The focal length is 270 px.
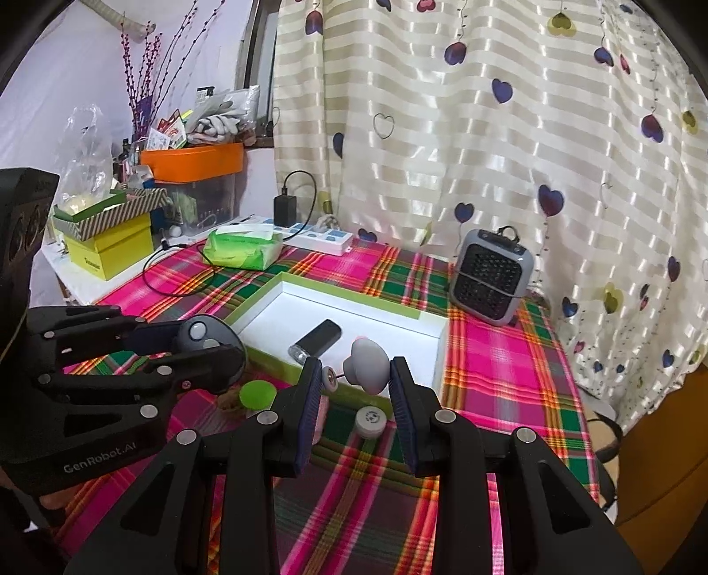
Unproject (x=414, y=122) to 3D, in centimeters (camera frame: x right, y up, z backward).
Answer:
(12.3, 34.7, -45.2)

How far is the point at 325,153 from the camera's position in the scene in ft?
1.735

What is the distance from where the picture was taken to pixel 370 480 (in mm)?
189

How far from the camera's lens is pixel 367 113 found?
0.438m

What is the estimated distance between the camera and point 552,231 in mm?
446

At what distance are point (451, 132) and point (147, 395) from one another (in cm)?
57.3

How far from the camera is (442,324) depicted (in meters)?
0.337

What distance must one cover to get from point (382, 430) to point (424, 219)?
0.453 meters

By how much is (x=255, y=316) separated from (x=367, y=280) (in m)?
0.205

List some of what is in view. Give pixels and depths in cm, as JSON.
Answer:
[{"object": "grey knob", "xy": [370, 365], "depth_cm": 11.2}]

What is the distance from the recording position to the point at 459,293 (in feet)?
1.341

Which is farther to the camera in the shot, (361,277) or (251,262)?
(361,277)

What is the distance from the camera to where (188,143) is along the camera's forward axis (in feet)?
1.457

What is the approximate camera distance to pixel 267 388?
0.224m

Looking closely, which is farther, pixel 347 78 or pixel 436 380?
pixel 347 78

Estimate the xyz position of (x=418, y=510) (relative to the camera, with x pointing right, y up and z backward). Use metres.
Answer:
(0.053, -0.173, -0.165)

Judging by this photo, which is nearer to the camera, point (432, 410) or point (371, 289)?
point (432, 410)

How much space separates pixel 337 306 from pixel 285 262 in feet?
0.554
